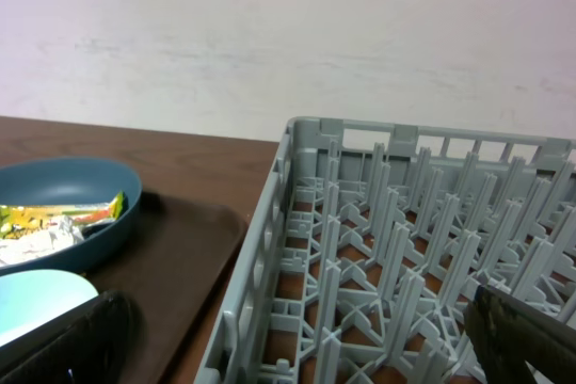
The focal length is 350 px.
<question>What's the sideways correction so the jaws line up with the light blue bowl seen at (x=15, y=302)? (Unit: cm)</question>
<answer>20.3 left</answer>
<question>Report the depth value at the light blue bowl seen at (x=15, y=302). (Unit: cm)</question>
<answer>24.9</answer>
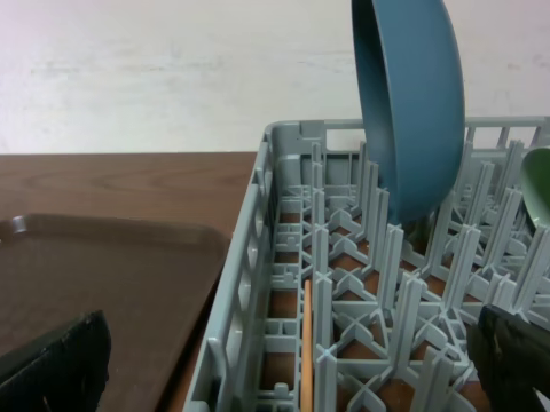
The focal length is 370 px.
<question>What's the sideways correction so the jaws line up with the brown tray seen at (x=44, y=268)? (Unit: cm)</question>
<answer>24.9 left</answer>
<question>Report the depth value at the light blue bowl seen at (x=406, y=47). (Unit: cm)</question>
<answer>20.2</answer>
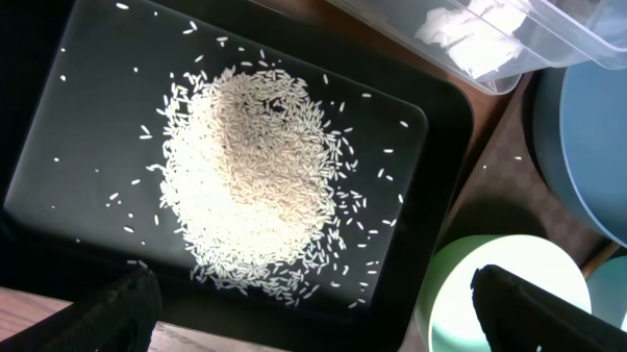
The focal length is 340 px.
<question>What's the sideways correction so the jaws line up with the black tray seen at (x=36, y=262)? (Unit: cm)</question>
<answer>16.5 left</answer>
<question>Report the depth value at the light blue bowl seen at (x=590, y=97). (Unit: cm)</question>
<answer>27.4</answer>
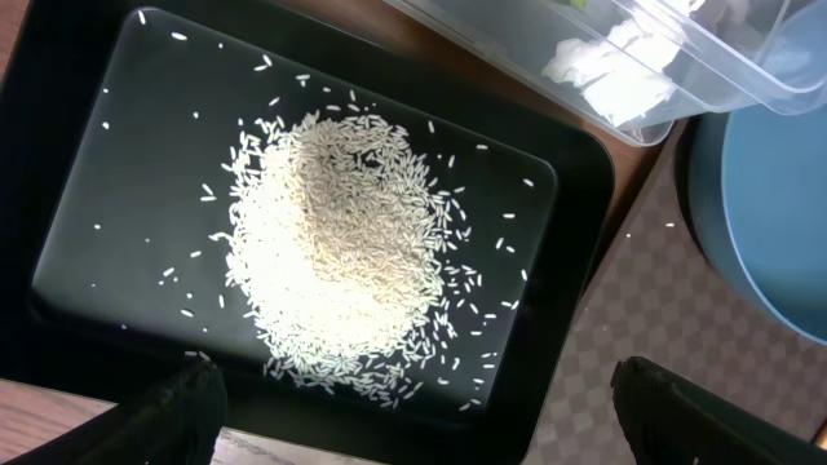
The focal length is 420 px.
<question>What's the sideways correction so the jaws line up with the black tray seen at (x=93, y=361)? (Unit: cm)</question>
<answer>15.6 left</answer>
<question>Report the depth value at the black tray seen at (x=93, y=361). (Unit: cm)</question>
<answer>20.1</answer>
